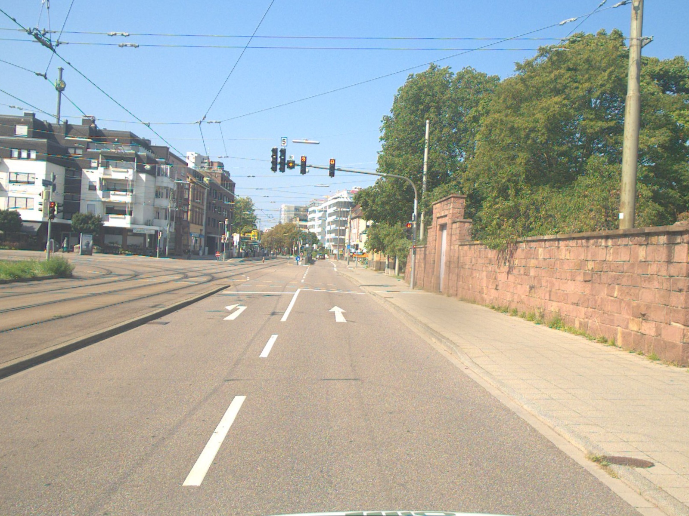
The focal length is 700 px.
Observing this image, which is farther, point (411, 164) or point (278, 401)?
point (411, 164)

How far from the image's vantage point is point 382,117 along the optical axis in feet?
163

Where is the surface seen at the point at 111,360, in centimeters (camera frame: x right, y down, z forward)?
(-331, 140, 999)

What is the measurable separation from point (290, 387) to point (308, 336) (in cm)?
532

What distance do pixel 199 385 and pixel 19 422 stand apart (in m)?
2.27

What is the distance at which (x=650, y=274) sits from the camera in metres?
11.0

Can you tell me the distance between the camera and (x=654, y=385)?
8.39m

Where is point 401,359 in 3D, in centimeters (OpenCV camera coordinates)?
(88, 147, 1056)

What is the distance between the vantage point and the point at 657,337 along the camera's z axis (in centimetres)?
1066

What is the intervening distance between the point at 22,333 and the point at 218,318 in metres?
5.46

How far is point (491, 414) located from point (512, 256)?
1259 centimetres

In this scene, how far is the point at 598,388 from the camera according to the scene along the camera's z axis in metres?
8.23

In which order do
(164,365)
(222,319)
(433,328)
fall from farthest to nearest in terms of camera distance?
(222,319), (433,328), (164,365)

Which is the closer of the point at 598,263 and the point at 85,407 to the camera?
the point at 85,407

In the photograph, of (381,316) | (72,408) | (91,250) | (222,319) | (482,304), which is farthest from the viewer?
(91,250)

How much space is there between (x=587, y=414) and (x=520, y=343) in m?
5.14

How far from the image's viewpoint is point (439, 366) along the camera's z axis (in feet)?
32.5

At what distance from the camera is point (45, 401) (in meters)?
7.17

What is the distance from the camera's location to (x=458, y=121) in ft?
146

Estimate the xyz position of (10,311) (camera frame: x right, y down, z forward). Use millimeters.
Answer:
(-7326, 1122, 15470)

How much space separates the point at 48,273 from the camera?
28.3 metres

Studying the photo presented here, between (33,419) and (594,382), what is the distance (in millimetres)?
6191

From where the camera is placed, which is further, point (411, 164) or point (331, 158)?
point (411, 164)
